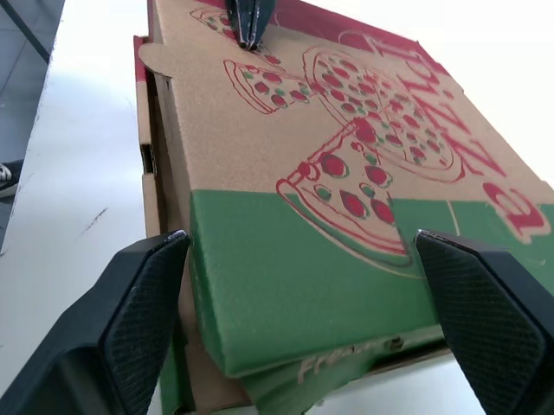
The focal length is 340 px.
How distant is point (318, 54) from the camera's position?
0.590 feet

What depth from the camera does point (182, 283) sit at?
9.9 centimetres

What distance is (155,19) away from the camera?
5.42 inches

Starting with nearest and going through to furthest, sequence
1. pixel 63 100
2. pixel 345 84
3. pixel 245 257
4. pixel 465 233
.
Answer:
pixel 245 257 → pixel 465 233 → pixel 345 84 → pixel 63 100

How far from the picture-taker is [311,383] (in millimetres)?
88

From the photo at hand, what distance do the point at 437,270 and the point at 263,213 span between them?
0.05m

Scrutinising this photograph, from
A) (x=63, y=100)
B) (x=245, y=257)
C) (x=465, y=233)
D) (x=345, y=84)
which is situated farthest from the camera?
(x=63, y=100)

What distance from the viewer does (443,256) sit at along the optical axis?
90 millimetres

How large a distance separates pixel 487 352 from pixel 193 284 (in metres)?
0.07

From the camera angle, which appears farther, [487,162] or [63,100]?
[63,100]

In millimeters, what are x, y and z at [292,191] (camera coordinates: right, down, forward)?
(4, -5, 106)

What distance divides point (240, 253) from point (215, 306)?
0.02m

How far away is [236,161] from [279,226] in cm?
2.6

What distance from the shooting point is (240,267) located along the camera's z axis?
0.268 feet

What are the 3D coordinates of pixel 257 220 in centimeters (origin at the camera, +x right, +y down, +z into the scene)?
(-0.6, 0.3, 9.3)

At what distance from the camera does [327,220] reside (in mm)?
103

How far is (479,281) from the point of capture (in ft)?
0.24

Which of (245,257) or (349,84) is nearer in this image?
(245,257)

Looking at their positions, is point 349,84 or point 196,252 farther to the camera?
point 349,84

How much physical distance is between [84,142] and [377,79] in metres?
0.18

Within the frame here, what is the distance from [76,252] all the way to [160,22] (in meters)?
0.12

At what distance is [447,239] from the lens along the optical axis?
90 millimetres

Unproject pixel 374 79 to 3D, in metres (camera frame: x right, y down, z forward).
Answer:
(0.052, -0.071, 0.185)
